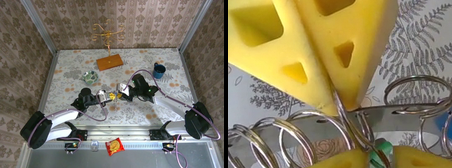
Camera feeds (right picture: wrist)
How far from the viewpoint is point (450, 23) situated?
278 millimetres

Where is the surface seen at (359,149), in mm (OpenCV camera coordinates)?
(5, 17, 90)

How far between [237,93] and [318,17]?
0.20m

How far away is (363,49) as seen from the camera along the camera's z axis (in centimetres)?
7.8

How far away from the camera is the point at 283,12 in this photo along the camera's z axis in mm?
76

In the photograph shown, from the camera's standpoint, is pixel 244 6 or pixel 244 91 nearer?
pixel 244 6

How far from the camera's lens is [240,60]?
0.08 m

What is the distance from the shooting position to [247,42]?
0.08 m

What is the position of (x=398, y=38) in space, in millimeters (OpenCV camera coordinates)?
(50, -39, 276)

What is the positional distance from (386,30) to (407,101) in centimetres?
17.8

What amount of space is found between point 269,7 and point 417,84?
7.86 inches

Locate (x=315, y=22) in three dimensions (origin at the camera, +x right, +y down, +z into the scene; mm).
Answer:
(-6, -15, 77)

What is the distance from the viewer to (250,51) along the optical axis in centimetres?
7.9

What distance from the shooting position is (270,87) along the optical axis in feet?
0.87

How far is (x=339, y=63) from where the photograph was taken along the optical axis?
7.9cm

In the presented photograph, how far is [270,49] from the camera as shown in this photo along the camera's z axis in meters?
0.08

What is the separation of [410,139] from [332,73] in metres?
0.18

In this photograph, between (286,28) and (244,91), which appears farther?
(244,91)

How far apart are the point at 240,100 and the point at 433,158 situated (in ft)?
0.68

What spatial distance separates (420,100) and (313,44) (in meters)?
0.19
